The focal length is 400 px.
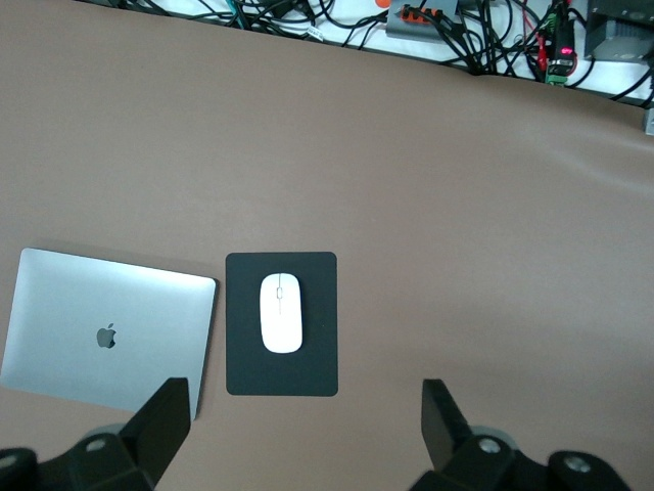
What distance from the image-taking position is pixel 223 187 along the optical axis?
23.34 inches

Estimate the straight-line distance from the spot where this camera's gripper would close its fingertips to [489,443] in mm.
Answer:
80

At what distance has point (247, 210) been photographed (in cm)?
59.0

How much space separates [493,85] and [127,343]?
2.170 feet

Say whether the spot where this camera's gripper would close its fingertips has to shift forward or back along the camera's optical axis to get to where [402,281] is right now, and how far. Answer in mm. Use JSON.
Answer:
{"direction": "forward", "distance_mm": 411}

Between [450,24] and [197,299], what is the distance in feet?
1.756

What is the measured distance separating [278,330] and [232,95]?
35.7 cm

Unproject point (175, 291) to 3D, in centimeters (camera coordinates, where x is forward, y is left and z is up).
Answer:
(58.3, 22.9, -6.1)

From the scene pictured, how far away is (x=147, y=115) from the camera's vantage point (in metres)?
0.602

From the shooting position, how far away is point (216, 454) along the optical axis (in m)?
0.580

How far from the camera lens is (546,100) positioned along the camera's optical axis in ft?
1.883

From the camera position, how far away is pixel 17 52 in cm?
61.6

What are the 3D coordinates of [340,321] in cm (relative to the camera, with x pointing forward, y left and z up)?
(57.8, -1.5, -10.4)

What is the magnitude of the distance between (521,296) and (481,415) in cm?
18.0

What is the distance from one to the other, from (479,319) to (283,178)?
0.352 metres

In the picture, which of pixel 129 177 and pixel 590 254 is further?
pixel 129 177

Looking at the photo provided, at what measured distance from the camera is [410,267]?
1.887ft

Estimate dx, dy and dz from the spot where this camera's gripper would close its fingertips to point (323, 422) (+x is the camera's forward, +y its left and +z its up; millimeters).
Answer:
(409, 0, -189)

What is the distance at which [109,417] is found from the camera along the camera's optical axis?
0.589 meters

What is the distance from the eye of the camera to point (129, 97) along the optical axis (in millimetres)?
604

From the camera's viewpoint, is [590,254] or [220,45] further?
[220,45]

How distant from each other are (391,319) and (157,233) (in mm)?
372

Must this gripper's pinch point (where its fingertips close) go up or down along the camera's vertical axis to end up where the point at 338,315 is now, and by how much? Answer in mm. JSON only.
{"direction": "down", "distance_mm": 33}

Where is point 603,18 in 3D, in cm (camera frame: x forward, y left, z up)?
(53.5, -37.2, 31.4)
